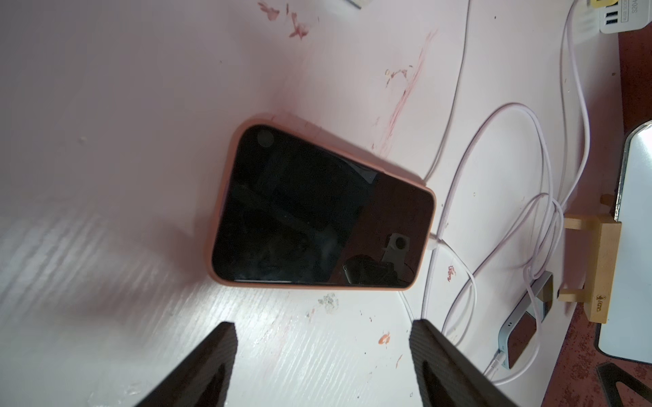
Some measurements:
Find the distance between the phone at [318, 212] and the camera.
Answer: about 0.129 m
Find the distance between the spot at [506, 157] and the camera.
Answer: about 0.249 m
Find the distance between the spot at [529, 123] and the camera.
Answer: about 0.265 m
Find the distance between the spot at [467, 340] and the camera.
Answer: about 0.271 m
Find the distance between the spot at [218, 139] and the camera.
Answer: about 0.106 m
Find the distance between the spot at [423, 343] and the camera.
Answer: about 0.084 m
